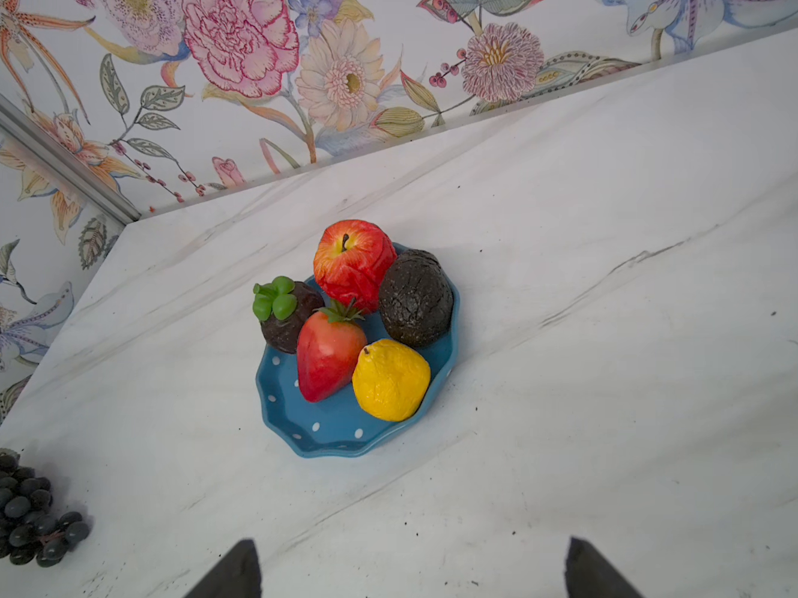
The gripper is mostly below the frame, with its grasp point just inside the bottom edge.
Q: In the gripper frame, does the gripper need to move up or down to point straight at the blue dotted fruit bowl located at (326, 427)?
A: Down.
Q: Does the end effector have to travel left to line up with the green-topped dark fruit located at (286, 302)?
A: Yes.
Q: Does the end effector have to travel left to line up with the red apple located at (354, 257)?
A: Yes.
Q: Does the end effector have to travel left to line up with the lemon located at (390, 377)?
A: Yes.
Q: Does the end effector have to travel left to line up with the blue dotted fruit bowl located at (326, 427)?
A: Yes.
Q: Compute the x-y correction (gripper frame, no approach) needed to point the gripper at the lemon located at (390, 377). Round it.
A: 2 centimeters left and 6 centimeters down.
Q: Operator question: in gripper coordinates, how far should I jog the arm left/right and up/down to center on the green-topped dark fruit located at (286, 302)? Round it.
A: 11 centimeters left and 4 centimeters down.
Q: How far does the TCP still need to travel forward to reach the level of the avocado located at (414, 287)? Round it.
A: 22 centimeters.
